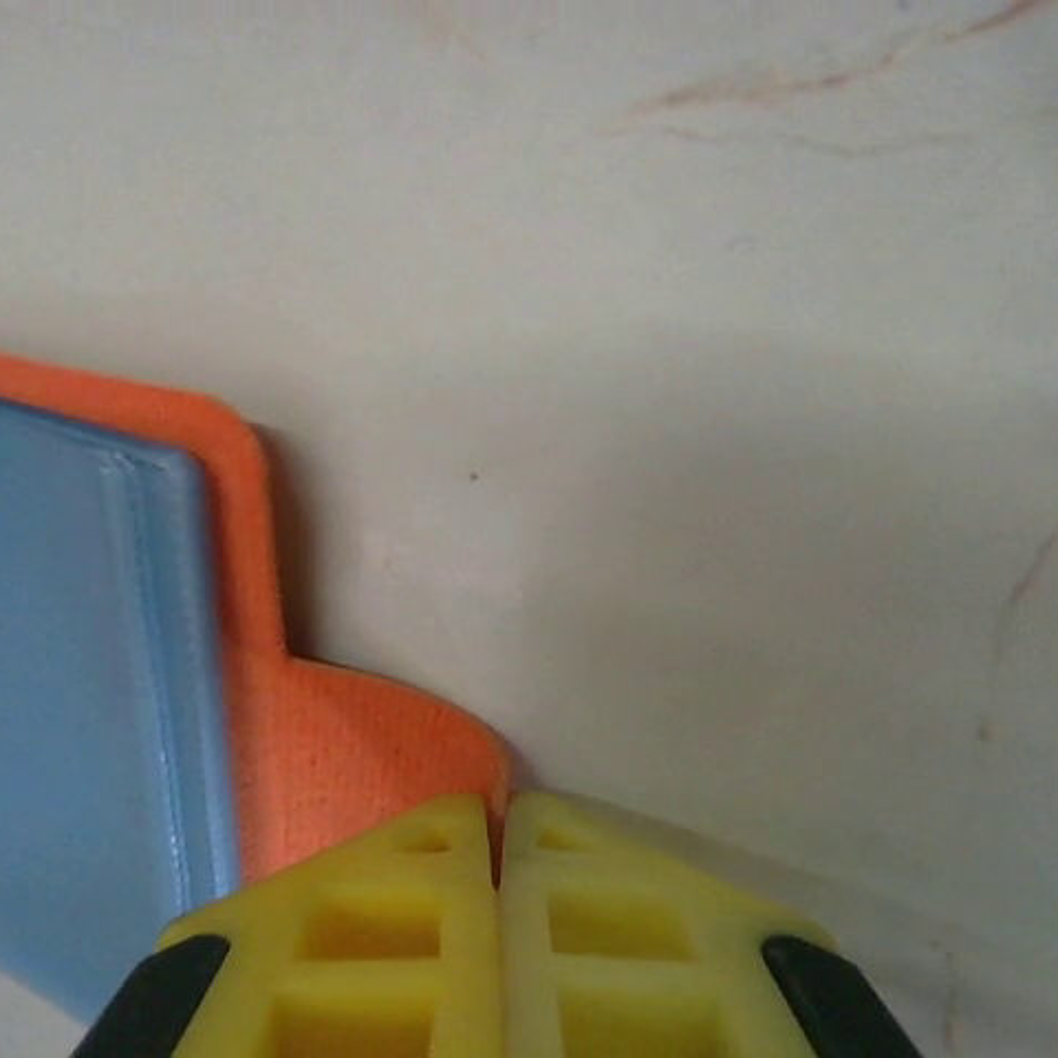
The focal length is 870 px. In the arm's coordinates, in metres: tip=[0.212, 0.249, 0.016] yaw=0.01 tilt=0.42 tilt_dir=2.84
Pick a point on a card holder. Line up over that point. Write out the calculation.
Card holder: pixel (14, 560)
Going straight down, the gripper lands at: (514, 808)
Error right in the image ≈ -0.056 m
Error up in the image ≈ 0.027 m
Image right, in the arm's axes = (cos(yaw), sin(yaw)) = (cos(0.01), sin(0.01)) = (1.000, 0.010)
Image up, in the arm's axes = (-sin(yaw), cos(yaw)) = (-0.010, 1.000)
Move = error right × image right + error up × image up = -0.056 × (1.000, 0.010) + 0.027 × (-0.010, 1.000) = (-0.056, 0.026) m
Goal = tip + move = (0.212, 0.249) + (-0.056, 0.026) = (0.156, 0.275) m
Distance to move = √((-0.056)² + 0.026²) = 0.062 m
Lined up before moving (within 0.02 m)? 0.062 ≥ 0.02, so no
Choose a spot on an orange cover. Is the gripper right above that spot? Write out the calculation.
Orange cover: pixel (338, 748)
Going straight down, the gripper lands at: (514, 808)
Error right in the image ≈ -0.018 m
Error up in the image ≈ 0.007 m
Image right, in the arm's axes = (cos(yaw), sin(yaw)) = (cos(0.01), sin(0.01)) = (1.000, 0.010)
Image up, in the arm's axes = (-sin(yaw), cos(yaw)) = (-0.010, 1.000)
Move = error right × image right + error up × image up = -0.018 × (1.000, 0.010) + 0.007 × (-0.010, 1.000) = (-0.018, 0.007) m
Goal = tip + move = (0.212, 0.249) + (-0.018, 0.007) = (0.194, 0.256) m
Distance to move = √((-0.018)² + 0.007²) = 0.019 m
Lined up (within 0.02 m)? 0.019 < 0.02, so yes
